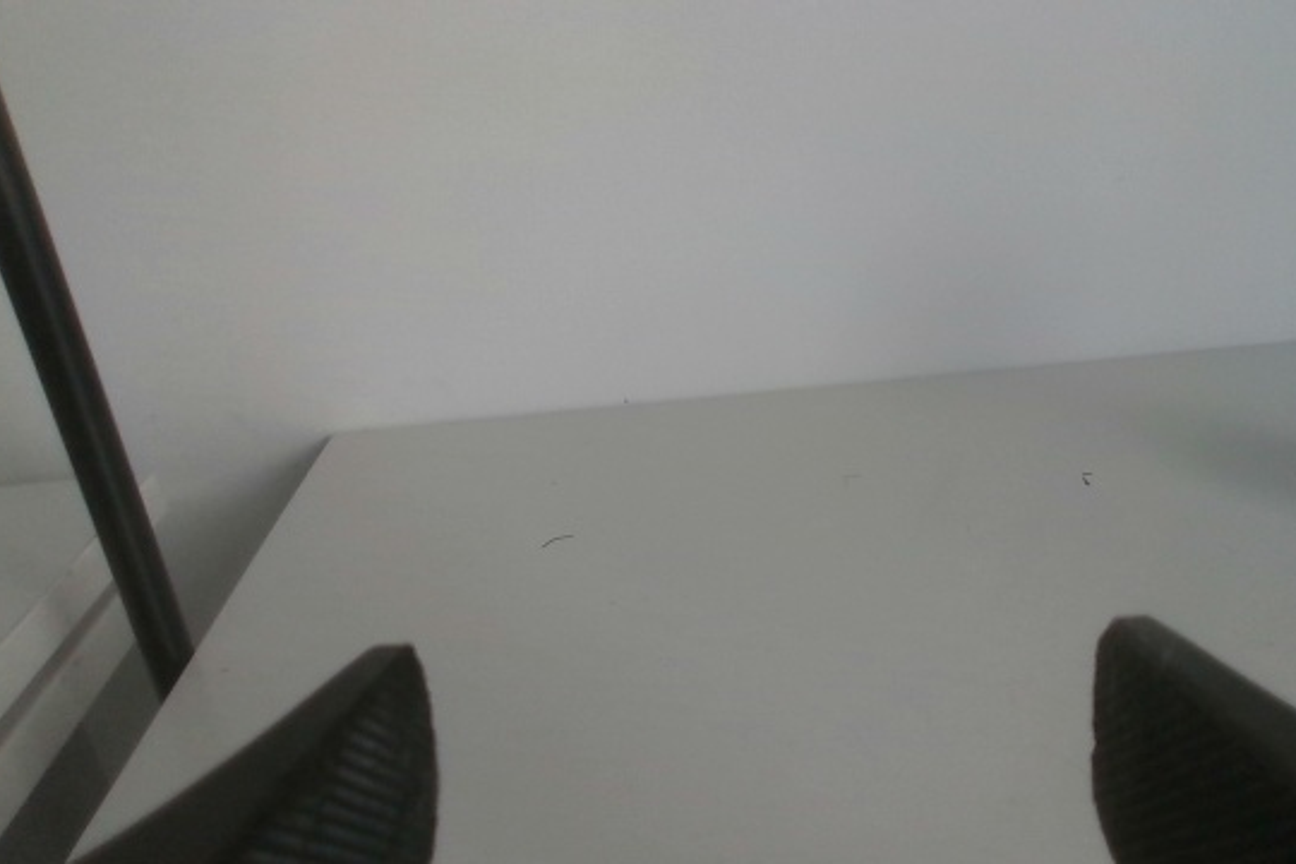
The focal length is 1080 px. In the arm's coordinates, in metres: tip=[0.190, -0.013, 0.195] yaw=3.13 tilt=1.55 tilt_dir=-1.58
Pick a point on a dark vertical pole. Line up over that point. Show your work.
Dark vertical pole: at (20, 238)
Going straight down, the gripper lands: below the image
Error right in the image ≈ -0.250 m
Error up in the image ≈ 0.276 m
Image right, in the arm's axes = (cos(yaw), sin(yaw)) = (cos(3.13), sin(3.13)) = (-1.000, 0.012)
Image up, in the arm's axes = (-sin(yaw), cos(yaw)) = (-0.012, -1.000)
Move = error right × image right + error up × image up = -0.250 × (-1.000, 0.012) + 0.276 × (-0.012, -1.000) = (0.247, -0.279) m
Goal = tip + move = (0.190, -0.013) + (0.247, -0.279) = (0.437, -0.292) m
Distance to move = √(0.247² + (-0.279)²) = 0.373 m
Already lined up (within 0.02 m)? 0.373 ≥ 0.02, so no
